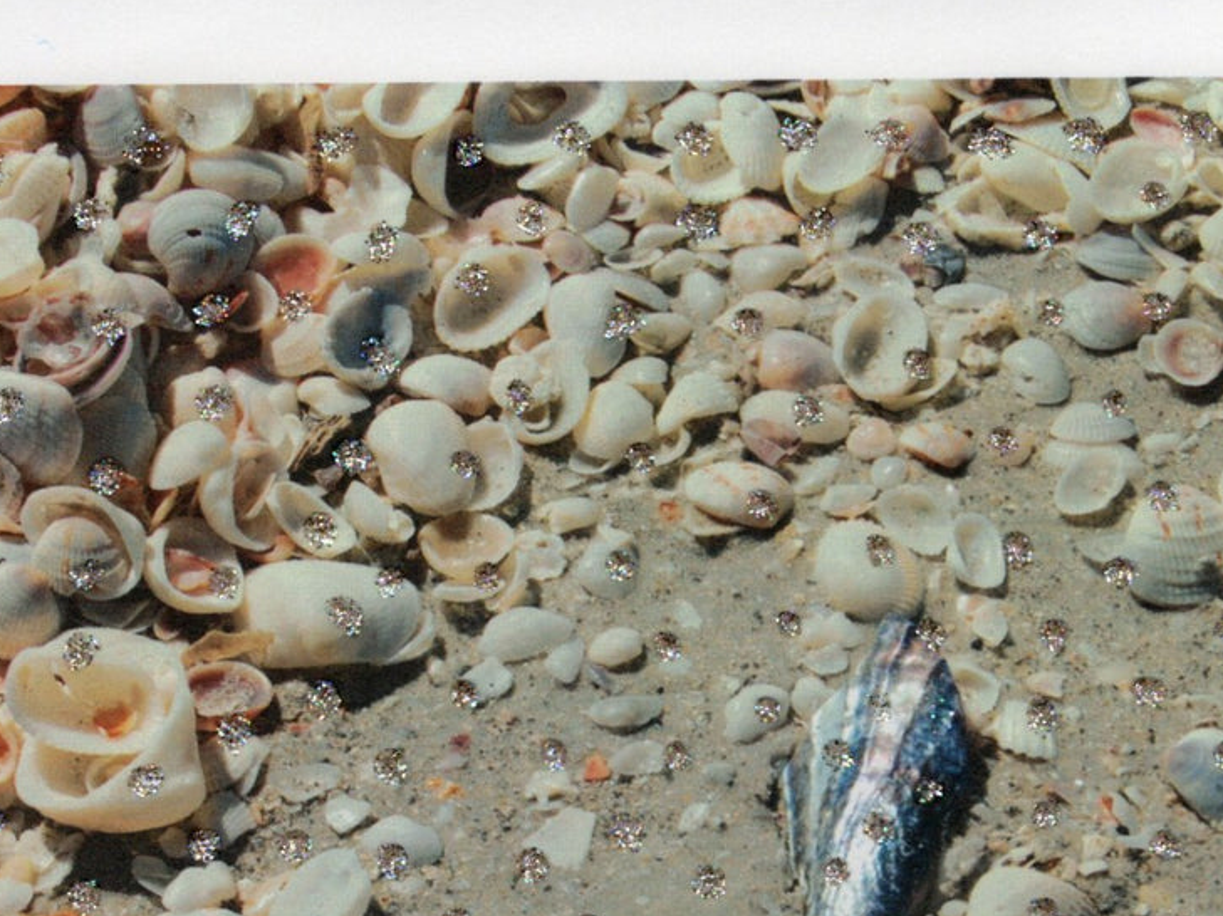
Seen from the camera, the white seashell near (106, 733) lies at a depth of 11.3 in.
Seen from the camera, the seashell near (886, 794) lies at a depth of 11.3 in.
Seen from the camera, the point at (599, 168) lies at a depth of 11.6 in.
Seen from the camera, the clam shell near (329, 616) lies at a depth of 11.3 in.
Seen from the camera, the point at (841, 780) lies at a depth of 11.3 in.
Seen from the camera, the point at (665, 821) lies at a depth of 11.5 in.
